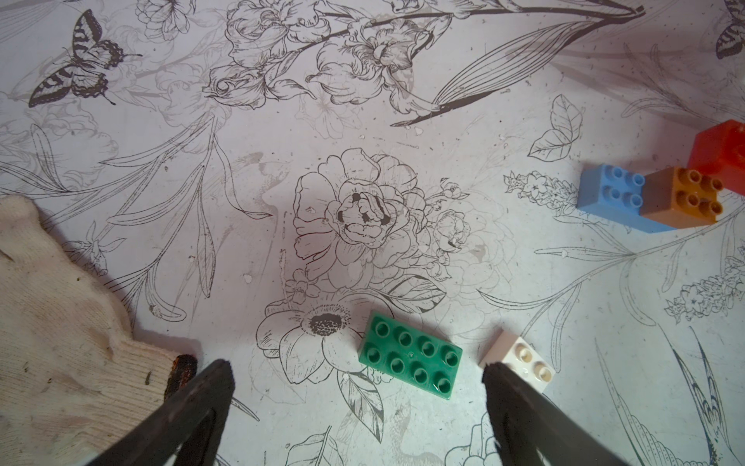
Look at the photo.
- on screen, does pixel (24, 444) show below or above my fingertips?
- below
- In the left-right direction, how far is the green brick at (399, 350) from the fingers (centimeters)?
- right: 2.6 centimeters
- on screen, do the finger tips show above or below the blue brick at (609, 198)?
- below
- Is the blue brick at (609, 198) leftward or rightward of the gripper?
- right
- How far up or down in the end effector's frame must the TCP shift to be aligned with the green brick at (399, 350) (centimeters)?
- down: 5.7 centimeters
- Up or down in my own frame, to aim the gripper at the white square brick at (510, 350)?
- down
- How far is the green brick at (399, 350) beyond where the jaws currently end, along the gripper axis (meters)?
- 0.058 meters
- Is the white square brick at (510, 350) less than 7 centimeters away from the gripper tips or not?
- no
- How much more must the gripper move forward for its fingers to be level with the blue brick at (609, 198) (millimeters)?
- 120 millimeters
